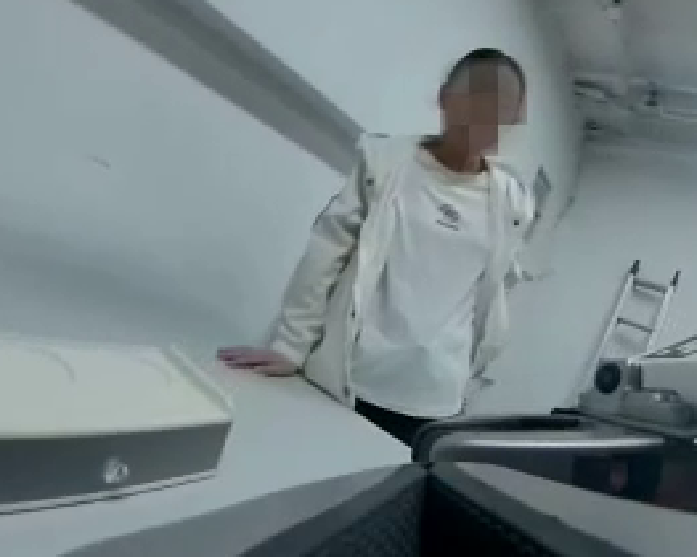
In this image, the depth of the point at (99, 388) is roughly 13.5 in.
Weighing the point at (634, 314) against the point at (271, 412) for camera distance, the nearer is the point at (271, 412).
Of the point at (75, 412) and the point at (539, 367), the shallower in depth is the point at (75, 412).
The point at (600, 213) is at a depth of 120.7 in.
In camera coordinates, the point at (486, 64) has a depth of 29.4 in.
